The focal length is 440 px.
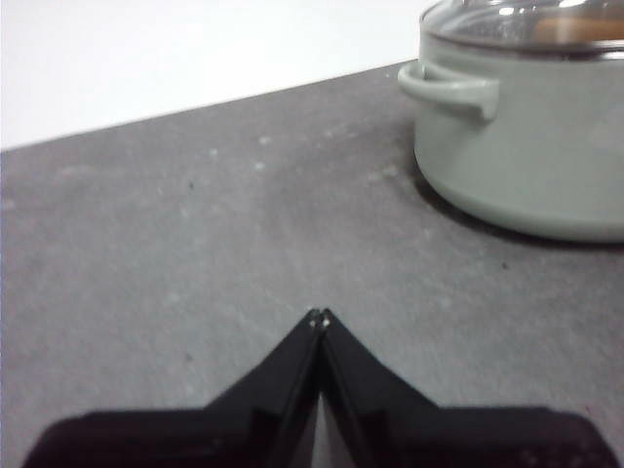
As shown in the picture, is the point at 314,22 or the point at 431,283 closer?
the point at 431,283

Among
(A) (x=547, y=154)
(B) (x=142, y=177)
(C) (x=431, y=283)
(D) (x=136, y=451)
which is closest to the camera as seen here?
(D) (x=136, y=451)

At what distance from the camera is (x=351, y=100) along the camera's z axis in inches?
25.20

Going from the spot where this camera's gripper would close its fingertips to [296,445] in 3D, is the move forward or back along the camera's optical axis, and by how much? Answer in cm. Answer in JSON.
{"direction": "back", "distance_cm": 4.1}

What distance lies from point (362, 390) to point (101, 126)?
0.730 metres

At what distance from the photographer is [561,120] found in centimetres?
25.7

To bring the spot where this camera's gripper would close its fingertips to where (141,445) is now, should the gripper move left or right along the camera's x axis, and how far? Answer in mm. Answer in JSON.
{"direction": "left", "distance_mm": 21}

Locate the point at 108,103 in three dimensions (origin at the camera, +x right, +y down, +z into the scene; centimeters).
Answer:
(-32.2, -20.0, 68.1)

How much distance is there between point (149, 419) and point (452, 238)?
0.315m

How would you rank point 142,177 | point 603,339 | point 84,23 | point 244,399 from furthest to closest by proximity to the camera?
point 84,23 > point 142,177 > point 603,339 > point 244,399

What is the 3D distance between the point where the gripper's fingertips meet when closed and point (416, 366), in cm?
14.2

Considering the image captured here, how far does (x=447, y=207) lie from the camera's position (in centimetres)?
38.2

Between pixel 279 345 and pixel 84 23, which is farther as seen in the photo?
pixel 84 23

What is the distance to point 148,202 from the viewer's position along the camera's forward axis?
0.462 m

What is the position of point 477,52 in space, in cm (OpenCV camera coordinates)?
(9.7, -11.2, 27.3)

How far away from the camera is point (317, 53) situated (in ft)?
2.415

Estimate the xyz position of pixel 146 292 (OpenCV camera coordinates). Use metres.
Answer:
(-0.132, 0.045, 0.339)

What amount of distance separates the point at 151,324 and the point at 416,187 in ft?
0.842

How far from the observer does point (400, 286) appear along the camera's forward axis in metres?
0.309

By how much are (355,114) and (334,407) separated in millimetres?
534

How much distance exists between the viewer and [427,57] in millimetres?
321

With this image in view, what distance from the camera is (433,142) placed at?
13.50 inches

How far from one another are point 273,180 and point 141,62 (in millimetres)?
358

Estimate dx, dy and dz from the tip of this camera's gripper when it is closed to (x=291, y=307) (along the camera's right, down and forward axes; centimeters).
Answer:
(-1.9, 2.4, 17.3)

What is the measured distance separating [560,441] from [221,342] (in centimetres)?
25.6

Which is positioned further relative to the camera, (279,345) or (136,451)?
(279,345)

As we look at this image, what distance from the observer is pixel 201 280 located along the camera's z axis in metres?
0.343
